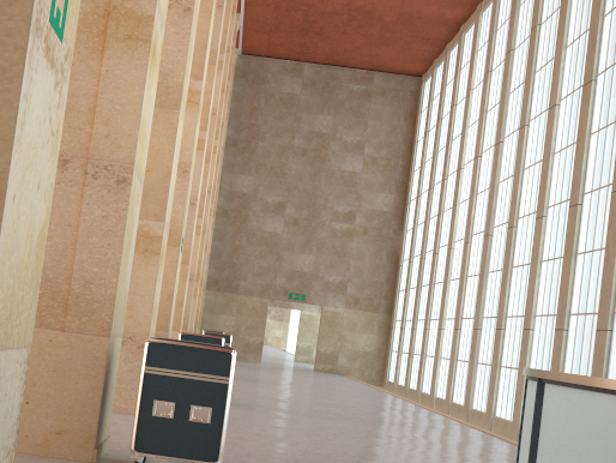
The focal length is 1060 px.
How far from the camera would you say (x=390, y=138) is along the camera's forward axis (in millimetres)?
61102

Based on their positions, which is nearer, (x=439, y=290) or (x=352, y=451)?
(x=352, y=451)

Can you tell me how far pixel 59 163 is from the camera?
1244 cm

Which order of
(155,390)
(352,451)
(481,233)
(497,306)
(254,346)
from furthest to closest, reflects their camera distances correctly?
1. (254,346)
2. (481,233)
3. (497,306)
4. (352,451)
5. (155,390)

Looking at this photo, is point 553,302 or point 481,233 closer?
point 553,302

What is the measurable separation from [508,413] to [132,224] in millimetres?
23923

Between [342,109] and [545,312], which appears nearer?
[545,312]

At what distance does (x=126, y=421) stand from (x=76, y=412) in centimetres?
531

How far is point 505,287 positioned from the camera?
36.7 metres

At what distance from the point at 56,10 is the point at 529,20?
3459 cm

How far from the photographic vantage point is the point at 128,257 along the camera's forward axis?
43.4 ft

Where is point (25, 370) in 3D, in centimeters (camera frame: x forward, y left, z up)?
(708, 193, -95)

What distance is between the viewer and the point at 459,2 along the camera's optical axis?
48.1 meters

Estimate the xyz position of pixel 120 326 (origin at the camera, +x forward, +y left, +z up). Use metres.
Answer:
(13.30, 2.38, -1.21)

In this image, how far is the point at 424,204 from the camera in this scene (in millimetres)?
55414

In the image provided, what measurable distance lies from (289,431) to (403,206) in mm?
41626

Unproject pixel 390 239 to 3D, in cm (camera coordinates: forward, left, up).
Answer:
(6061, -459, -46)

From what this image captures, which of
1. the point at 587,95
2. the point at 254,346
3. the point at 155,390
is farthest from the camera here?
the point at 254,346

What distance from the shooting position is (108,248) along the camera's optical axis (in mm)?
12370

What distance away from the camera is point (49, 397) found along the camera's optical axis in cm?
1215

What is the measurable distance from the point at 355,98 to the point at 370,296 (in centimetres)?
1129

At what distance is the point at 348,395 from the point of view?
3719cm

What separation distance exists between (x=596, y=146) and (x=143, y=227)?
611 inches
